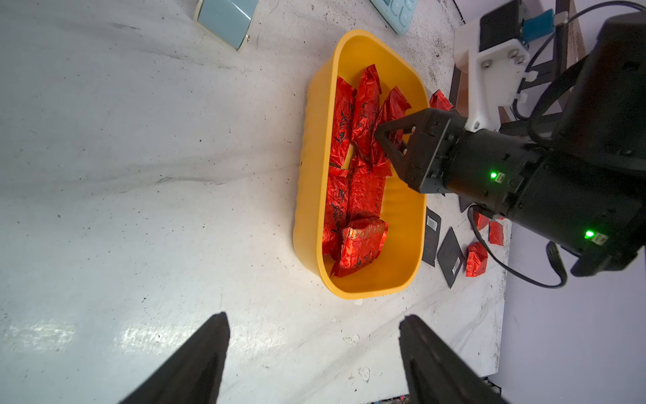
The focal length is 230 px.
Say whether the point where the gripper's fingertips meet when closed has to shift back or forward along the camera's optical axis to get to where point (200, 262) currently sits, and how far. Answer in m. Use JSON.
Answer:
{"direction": "forward", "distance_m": 0.100}

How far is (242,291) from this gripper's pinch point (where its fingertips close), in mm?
144

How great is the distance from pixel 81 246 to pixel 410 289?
1.325ft

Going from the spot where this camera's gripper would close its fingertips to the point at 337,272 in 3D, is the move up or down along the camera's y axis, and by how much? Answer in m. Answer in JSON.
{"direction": "down", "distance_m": 0.023}

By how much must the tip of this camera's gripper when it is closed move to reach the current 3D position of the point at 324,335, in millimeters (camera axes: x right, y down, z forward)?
(8, 103, 178)

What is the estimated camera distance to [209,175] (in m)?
0.200

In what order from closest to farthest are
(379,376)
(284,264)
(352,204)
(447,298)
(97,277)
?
(97,277) < (284,264) < (352,204) < (379,376) < (447,298)

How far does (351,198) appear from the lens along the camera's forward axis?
272 mm

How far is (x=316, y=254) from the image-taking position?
18.7cm

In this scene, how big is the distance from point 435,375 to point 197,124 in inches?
8.58

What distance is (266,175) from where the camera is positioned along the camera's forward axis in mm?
231

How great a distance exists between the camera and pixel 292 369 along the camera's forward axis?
0.813 feet

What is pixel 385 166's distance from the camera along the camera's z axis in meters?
0.287

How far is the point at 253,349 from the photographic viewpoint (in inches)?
8.78

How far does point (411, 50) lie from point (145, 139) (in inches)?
15.99

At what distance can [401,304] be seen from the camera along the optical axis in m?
0.365

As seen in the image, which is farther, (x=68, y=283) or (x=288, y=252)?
(x=288, y=252)

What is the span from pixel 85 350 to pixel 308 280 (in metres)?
0.182

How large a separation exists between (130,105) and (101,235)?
91 millimetres

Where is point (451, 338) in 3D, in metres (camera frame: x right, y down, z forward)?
(0.277, 0.270, 0.468)

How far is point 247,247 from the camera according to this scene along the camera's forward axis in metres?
0.219

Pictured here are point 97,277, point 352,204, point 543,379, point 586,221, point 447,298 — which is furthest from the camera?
point 543,379

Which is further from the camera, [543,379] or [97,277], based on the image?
[543,379]

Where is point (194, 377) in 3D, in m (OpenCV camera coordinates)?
(-0.037, 0.050, 0.068)

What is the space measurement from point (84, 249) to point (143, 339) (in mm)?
75

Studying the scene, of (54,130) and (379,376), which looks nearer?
(54,130)

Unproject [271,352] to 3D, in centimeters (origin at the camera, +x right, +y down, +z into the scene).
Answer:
(-4.8, 14.8, 23.3)
